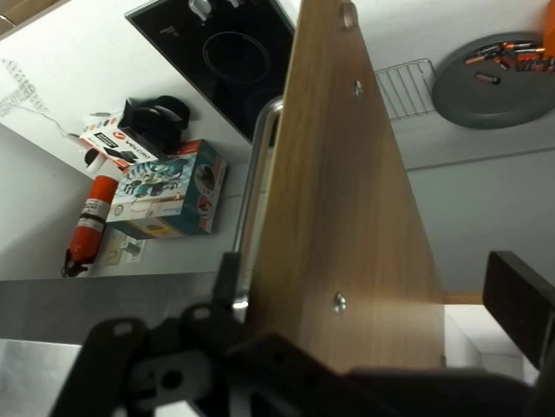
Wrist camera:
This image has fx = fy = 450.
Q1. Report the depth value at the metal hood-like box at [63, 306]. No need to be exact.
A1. about 55 cm

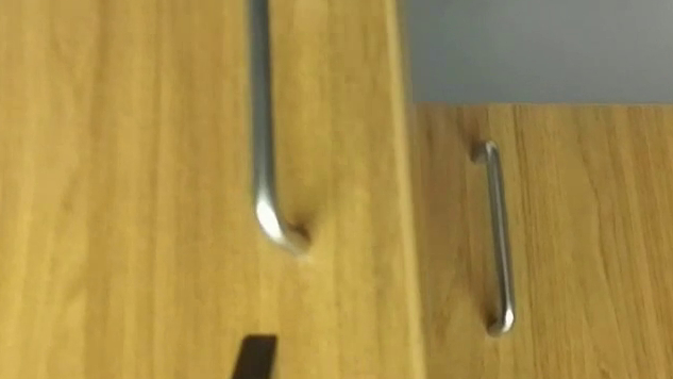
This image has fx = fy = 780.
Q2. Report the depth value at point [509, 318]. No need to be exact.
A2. about 40 cm

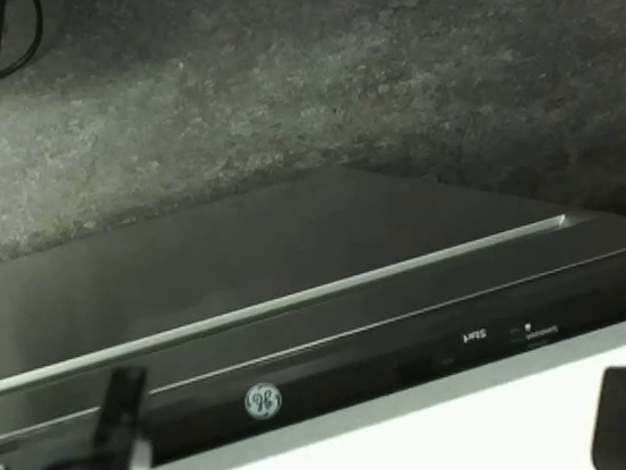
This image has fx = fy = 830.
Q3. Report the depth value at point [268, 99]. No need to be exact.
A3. about 119 cm

